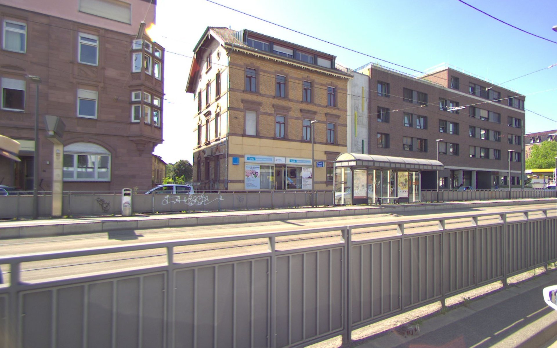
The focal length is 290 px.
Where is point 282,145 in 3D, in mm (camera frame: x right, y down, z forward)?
(212, -2781, 26644)

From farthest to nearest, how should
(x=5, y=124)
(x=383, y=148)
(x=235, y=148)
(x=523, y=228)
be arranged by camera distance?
(x=383, y=148) → (x=235, y=148) → (x=5, y=124) → (x=523, y=228)

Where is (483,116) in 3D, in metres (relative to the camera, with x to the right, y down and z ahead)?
(33.01, -9.34, 46.39)

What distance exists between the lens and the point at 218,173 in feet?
83.9

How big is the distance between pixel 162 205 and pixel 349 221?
786 cm

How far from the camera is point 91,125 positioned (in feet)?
62.4

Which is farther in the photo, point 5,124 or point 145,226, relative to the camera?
point 5,124

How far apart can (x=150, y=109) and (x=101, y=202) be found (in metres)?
11.5

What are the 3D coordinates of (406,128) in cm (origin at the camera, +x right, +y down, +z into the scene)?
(1570, -566, 3566)

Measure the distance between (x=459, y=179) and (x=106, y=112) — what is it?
44.9 m

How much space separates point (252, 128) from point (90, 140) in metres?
12.1

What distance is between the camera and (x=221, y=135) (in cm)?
2498

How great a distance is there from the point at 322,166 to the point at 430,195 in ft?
34.2

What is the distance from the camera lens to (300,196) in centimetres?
1576

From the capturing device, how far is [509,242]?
3988 mm

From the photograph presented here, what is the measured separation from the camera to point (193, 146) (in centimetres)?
3350

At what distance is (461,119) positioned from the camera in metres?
42.1

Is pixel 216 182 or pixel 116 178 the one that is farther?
pixel 216 182

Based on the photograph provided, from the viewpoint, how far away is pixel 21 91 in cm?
2106

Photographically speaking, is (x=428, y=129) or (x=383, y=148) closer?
(x=383, y=148)

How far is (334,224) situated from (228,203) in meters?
5.47

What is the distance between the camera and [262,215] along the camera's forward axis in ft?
39.4

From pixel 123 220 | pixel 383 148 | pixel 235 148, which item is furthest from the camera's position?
pixel 383 148
